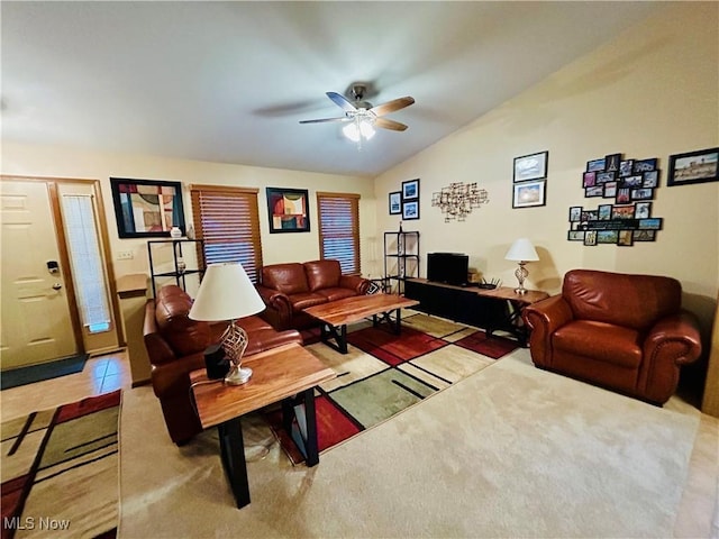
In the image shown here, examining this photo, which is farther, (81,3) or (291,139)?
(291,139)

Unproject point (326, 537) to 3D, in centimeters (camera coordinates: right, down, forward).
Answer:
(-16, 126, 137)

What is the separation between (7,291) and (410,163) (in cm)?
548

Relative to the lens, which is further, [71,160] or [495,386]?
[71,160]

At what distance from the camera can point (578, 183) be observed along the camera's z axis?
3.20m

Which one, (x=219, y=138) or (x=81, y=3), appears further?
(x=219, y=138)

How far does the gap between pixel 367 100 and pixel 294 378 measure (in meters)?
2.95

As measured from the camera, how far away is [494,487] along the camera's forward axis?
160 cm

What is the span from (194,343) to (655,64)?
14.8 ft

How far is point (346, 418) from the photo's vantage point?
220 cm

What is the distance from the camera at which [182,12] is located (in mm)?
1871

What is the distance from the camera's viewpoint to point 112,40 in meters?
1.98

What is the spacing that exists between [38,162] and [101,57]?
193 cm

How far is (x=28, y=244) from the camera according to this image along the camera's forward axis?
3.16 m

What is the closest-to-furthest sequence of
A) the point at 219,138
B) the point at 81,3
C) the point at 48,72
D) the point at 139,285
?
1. the point at 81,3
2. the point at 48,72
3. the point at 139,285
4. the point at 219,138

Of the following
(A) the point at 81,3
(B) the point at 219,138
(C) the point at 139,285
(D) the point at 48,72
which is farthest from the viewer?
(B) the point at 219,138

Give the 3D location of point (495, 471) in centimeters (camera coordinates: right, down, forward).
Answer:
(80, 119, 171)

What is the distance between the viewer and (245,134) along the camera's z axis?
3.48m

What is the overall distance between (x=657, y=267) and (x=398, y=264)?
355 cm

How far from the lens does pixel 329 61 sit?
247cm

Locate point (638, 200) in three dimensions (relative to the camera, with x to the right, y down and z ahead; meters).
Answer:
(2.71, -0.67, 2.82)

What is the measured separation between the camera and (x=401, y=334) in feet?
12.5

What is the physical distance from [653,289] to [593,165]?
1361 millimetres
